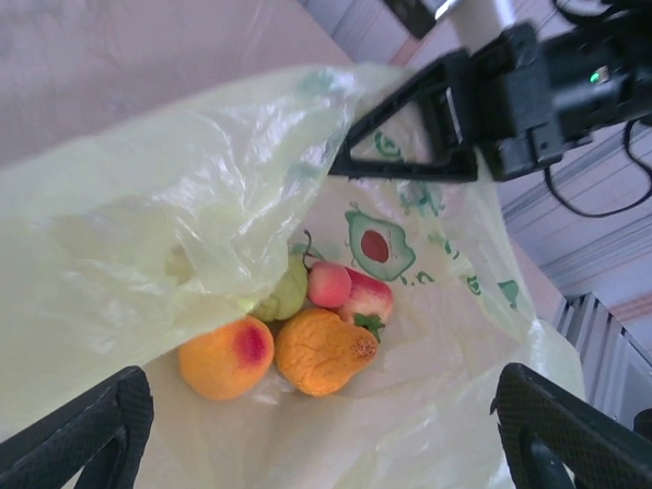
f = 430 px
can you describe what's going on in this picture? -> a pale plastic bag is being held open by a black robotic gripper, with several colourful fruits sitting inside. another pair of dark gripper fingers reaches in from the bottom of the view. there's a pale surface behind the bag and some metal framing and a ridged wall off to the right.
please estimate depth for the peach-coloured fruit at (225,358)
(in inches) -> 11.4 inches
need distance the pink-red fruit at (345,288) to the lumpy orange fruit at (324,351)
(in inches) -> 2.3 inches
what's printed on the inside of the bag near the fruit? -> a green avocado with a reddish pit
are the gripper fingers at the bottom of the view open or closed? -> open, spread wide apart
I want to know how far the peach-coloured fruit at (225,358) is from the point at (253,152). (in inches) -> 6.2 inches
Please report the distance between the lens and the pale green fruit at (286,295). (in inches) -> 13.2 inches
